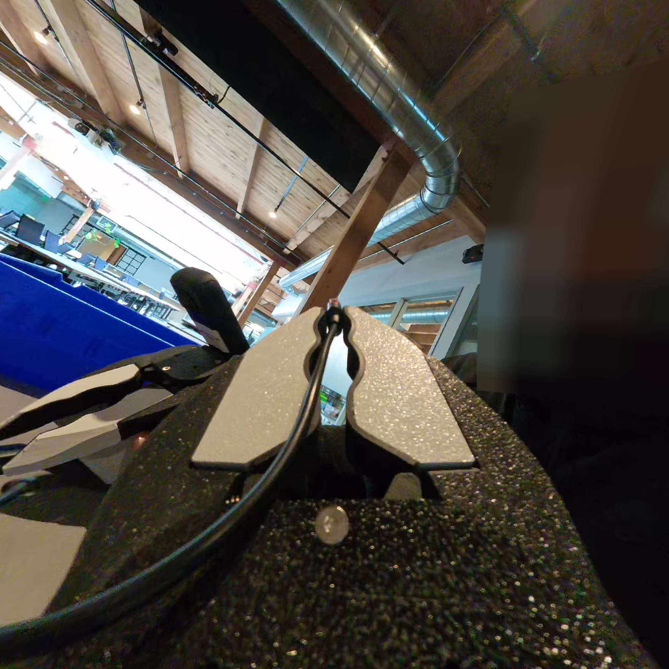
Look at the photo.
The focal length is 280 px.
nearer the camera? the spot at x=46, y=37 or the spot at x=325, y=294 the spot at x=325, y=294
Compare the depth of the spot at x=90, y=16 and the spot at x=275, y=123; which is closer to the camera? the spot at x=275, y=123
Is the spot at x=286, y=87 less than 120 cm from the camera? no
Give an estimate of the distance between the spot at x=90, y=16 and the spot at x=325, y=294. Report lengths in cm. 474 cm
